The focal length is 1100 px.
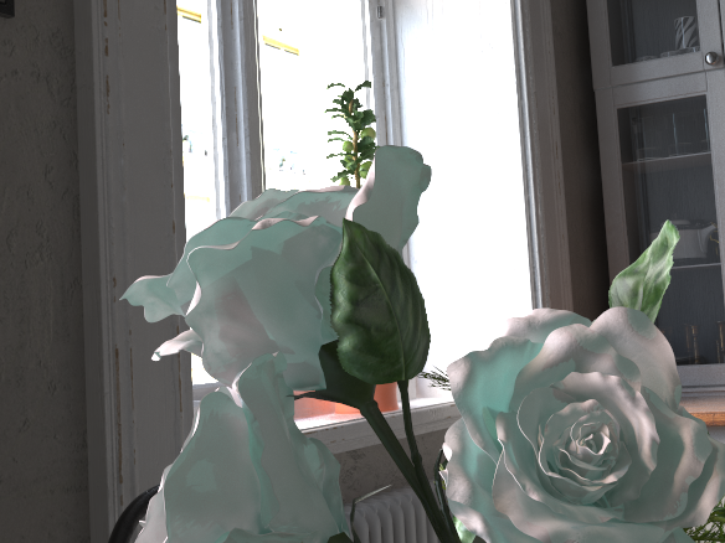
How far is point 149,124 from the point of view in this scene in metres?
1.67

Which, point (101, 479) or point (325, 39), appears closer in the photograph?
point (101, 479)

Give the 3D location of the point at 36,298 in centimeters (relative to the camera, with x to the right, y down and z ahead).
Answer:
(-43, 3, 151)

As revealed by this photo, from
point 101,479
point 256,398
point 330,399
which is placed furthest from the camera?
point 101,479

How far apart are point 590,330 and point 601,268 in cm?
319

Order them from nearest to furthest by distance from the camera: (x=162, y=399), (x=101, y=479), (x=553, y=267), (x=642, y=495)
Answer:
(x=642, y=495)
(x=101, y=479)
(x=162, y=399)
(x=553, y=267)

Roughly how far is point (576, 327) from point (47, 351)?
1.36m

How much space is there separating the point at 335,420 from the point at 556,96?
121 cm

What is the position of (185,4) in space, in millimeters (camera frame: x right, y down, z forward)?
(-1260, -1915, 7909)

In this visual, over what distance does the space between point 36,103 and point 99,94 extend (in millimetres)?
92

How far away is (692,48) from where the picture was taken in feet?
10.2

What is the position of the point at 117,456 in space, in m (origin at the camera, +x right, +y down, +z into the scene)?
(-0.34, 0.26, 1.57)

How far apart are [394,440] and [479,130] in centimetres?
269

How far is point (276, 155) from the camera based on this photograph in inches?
342

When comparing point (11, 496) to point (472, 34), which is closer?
point (11, 496)

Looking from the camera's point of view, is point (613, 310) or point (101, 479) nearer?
point (613, 310)

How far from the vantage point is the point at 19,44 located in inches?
59.7

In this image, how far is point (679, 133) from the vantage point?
313 cm

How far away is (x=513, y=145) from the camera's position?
292cm

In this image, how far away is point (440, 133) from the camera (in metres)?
3.04

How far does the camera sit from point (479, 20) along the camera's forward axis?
2.98 meters

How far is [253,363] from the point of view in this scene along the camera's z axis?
0.32 meters

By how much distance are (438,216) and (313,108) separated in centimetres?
628
